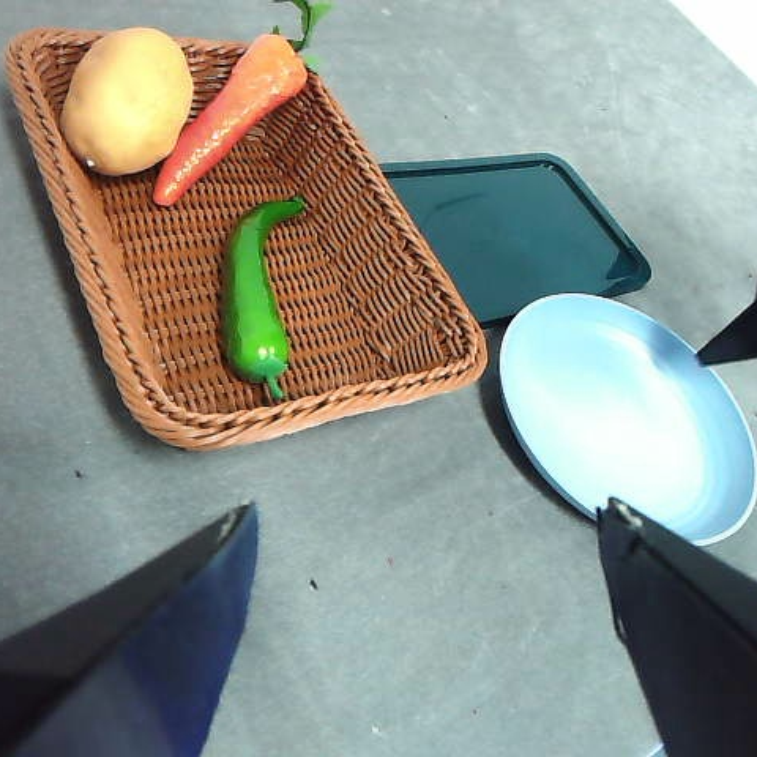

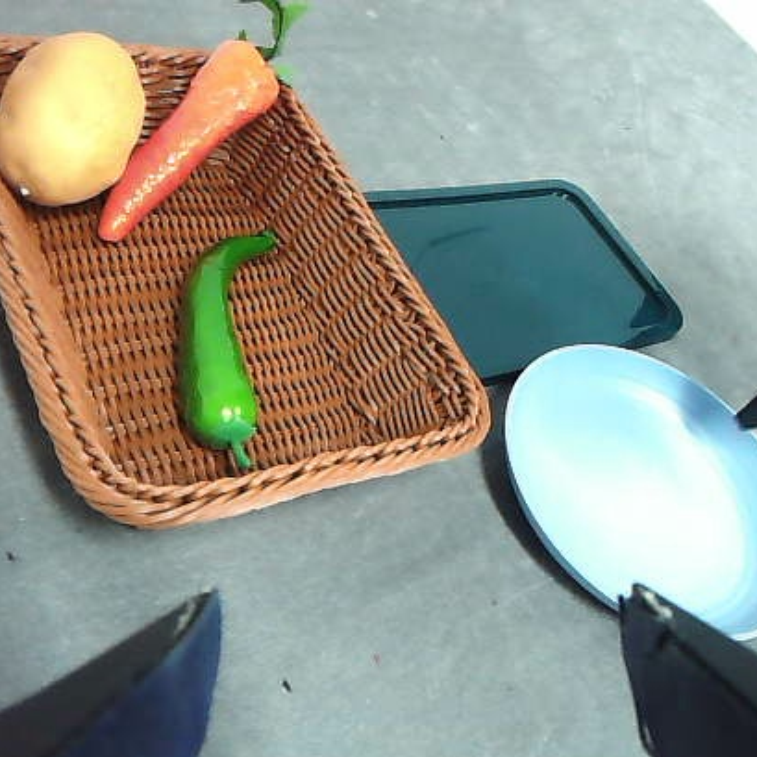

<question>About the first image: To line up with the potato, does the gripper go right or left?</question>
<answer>Left.</answer>
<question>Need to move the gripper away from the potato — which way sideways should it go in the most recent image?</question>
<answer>Right.</answer>
